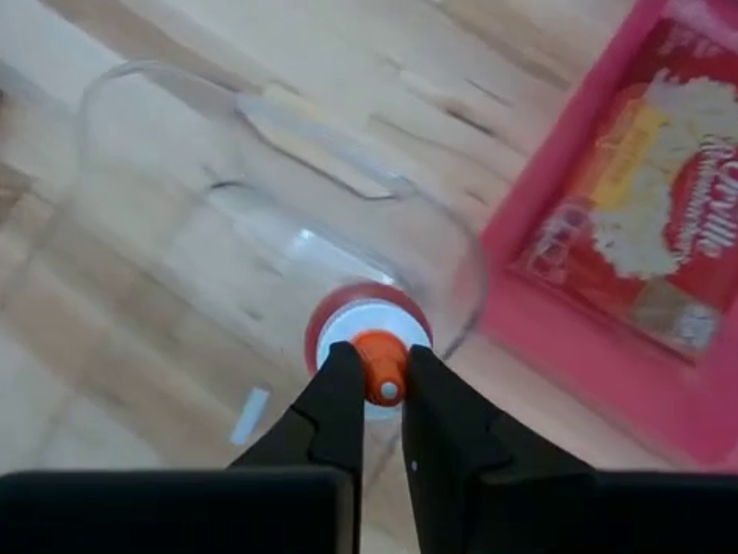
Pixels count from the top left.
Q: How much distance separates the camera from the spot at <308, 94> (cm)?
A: Maybe 30.0 cm.
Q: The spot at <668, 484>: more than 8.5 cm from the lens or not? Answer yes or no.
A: no
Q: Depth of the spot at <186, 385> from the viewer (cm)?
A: That's 27.9 cm.
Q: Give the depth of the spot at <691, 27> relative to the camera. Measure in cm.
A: Roughly 29.2 cm from the viewpoint.
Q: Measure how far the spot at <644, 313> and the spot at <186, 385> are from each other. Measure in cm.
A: It's about 24.8 cm.
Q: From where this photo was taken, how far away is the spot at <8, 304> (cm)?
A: It's about 28.4 cm away.
